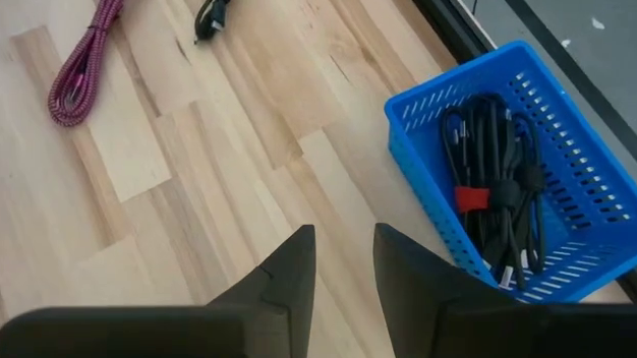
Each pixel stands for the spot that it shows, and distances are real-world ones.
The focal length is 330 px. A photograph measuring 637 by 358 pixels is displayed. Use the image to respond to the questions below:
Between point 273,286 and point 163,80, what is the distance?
0.848 feet

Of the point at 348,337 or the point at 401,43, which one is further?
the point at 401,43

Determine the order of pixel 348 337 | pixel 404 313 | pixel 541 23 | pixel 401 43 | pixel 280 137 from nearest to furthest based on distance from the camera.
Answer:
pixel 404 313 → pixel 348 337 → pixel 280 137 → pixel 401 43 → pixel 541 23

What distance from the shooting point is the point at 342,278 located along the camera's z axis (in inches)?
9.27

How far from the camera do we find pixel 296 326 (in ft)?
0.198

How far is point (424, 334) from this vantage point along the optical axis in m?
0.069

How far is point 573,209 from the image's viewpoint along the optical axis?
236mm

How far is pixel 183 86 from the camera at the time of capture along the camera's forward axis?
26.9cm

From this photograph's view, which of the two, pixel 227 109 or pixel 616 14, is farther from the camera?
pixel 616 14

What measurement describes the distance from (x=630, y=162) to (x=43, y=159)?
1632mm

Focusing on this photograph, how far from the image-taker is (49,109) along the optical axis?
0.249 m

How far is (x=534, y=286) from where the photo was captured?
0.674 feet

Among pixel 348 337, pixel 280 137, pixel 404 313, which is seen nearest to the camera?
pixel 404 313

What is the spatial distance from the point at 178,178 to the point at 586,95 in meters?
1.541

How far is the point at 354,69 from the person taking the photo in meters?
0.279

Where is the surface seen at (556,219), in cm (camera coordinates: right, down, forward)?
(17.8, 3.0, 24.6)

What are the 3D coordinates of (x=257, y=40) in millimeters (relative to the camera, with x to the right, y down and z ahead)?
(-52, -119, 283)

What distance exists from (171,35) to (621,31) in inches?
69.37

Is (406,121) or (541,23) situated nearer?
(406,121)

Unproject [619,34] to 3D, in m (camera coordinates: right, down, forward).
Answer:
(1.202, -0.579, 1.320)

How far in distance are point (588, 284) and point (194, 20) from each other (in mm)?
331

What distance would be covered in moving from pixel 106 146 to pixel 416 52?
0.266 meters

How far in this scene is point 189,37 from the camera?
281 mm
